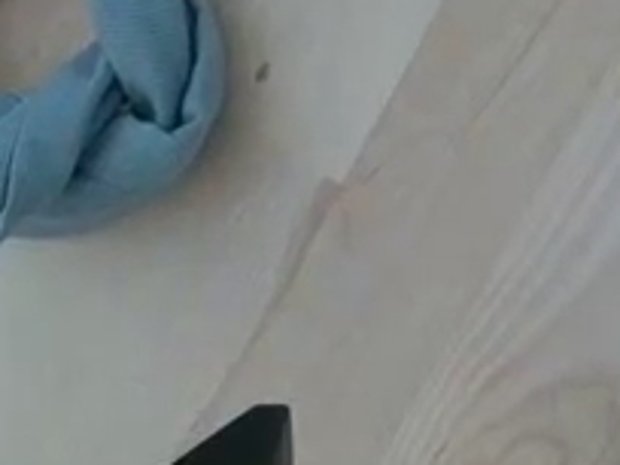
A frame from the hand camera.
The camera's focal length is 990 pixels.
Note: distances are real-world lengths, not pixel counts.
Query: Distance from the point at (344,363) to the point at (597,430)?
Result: 68 mm
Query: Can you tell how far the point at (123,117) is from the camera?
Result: 262 mm
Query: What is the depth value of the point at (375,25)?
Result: 265 mm
